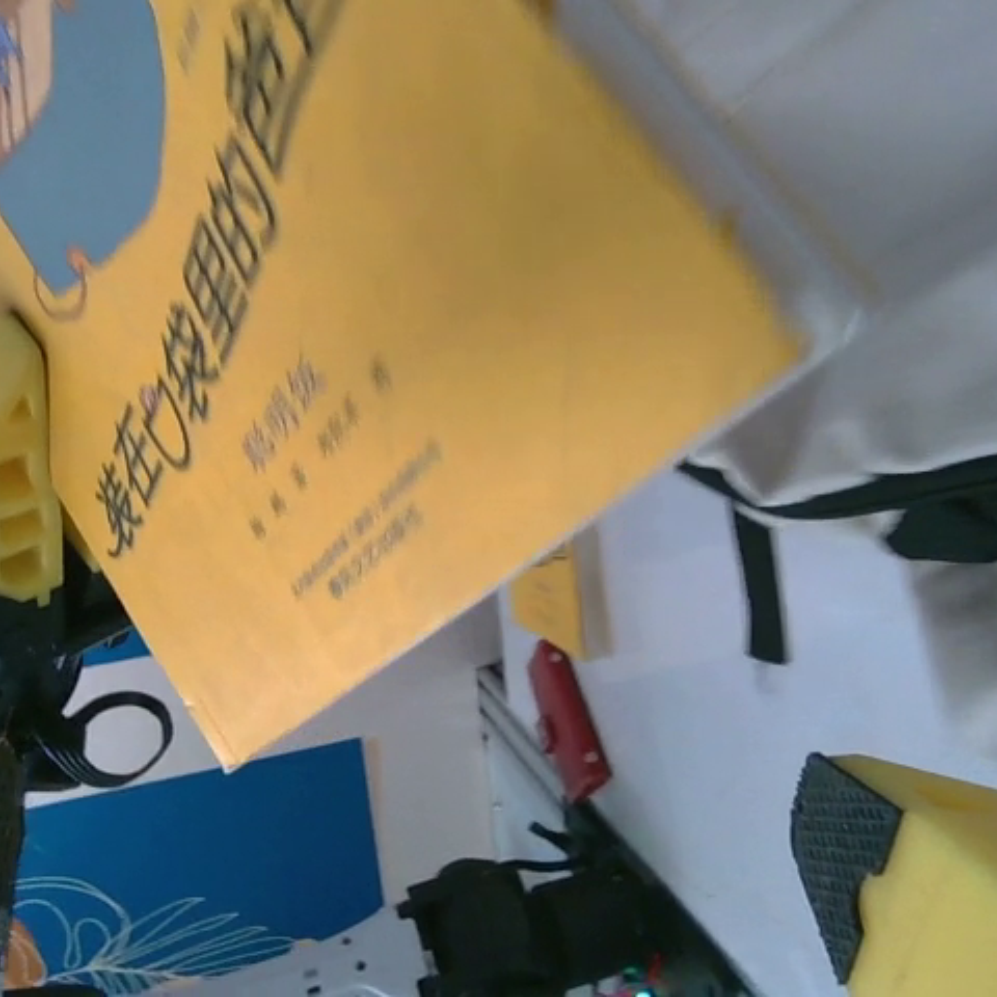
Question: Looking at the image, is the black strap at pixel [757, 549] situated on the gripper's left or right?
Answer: It's right for the black strap at pixel [757, 549].

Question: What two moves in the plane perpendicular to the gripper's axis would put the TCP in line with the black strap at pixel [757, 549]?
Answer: You'd move 15.5 cm to the right and 10.6 cm down.

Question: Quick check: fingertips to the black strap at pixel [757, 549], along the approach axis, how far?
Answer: It's 24.0 cm.

